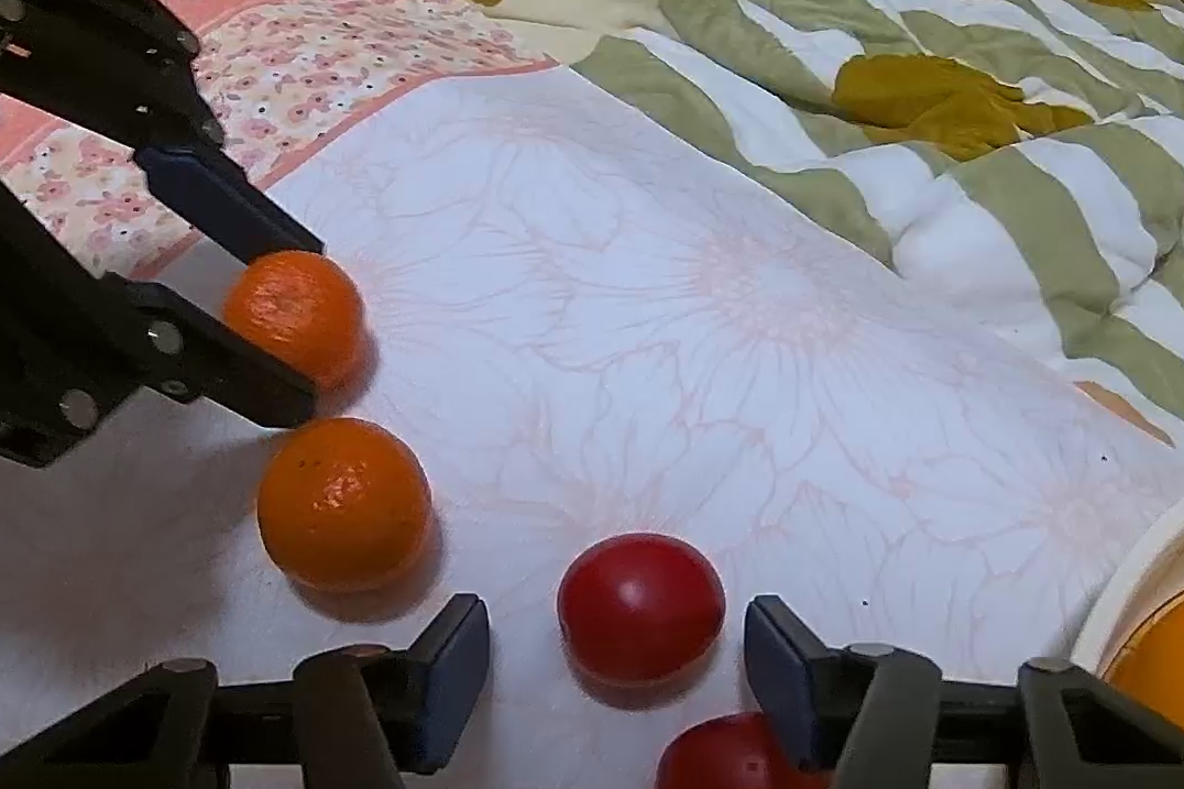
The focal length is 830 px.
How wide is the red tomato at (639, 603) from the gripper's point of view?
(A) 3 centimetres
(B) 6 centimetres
(A)
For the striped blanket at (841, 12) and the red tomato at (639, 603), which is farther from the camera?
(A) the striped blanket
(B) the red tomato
(A)
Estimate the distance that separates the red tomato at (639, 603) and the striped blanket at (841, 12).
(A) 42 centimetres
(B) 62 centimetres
(B)
